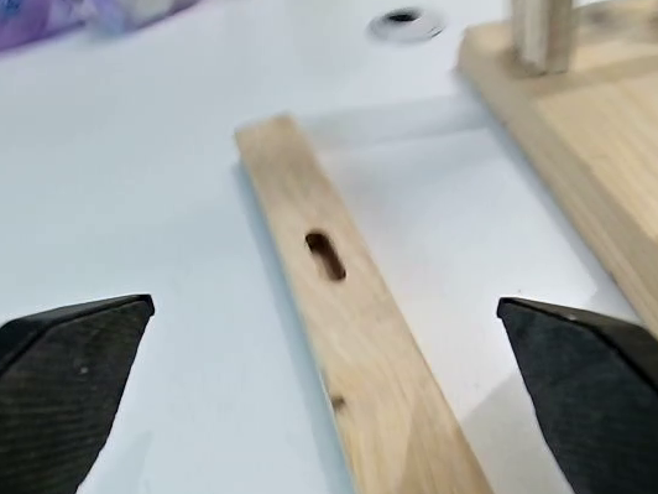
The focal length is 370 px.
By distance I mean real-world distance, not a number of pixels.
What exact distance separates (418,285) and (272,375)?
2.75 inches

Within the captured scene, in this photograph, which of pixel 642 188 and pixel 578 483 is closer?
pixel 578 483

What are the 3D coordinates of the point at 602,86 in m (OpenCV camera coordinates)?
(0.138, -0.080, 0.200)

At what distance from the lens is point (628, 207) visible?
151 mm

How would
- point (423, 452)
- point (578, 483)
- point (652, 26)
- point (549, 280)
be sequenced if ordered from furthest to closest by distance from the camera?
point (652, 26)
point (549, 280)
point (423, 452)
point (578, 483)

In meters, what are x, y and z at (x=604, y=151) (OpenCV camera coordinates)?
(0.120, -0.041, 0.171)

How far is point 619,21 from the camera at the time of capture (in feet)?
0.773

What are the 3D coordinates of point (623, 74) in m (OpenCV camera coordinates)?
(0.151, -0.088, 0.203)

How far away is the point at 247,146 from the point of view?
21.0 cm

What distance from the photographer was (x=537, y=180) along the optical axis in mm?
189

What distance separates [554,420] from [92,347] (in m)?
0.095

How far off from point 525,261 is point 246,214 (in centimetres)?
13.0

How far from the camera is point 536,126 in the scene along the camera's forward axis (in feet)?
0.641

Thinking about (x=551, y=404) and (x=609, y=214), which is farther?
(x=609, y=214)

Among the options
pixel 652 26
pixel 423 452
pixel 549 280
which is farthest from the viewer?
pixel 652 26

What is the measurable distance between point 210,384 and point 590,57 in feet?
0.833

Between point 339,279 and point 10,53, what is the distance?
427 mm

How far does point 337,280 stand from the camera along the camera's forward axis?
15.4 centimetres

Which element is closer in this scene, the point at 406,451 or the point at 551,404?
the point at 551,404

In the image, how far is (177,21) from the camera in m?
0.364

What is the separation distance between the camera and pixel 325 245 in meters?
0.169

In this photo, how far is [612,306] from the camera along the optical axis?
5.63 inches

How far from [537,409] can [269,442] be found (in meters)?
0.083
